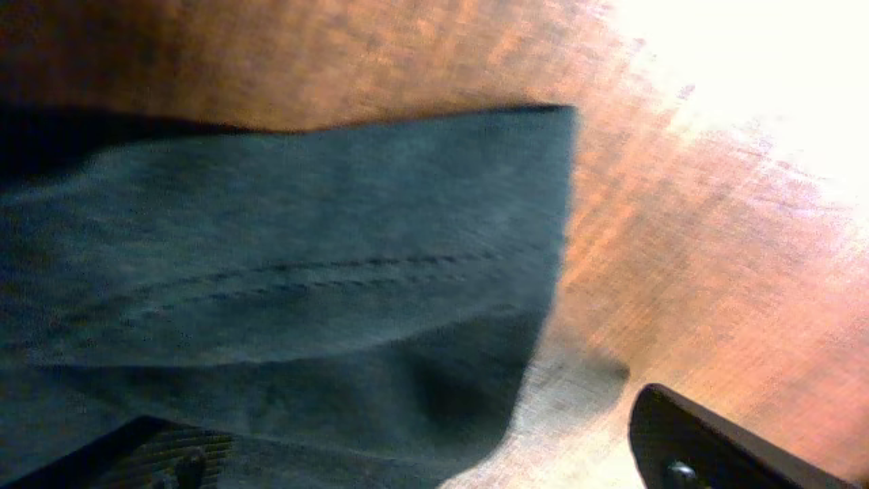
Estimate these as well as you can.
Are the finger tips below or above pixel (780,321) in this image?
In the image, the finger tips are below pixel (780,321).
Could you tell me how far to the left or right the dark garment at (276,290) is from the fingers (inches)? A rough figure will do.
1 inch to the left.
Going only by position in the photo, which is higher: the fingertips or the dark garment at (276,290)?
The dark garment at (276,290) is higher in the photo.
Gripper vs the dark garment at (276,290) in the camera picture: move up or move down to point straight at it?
Up.
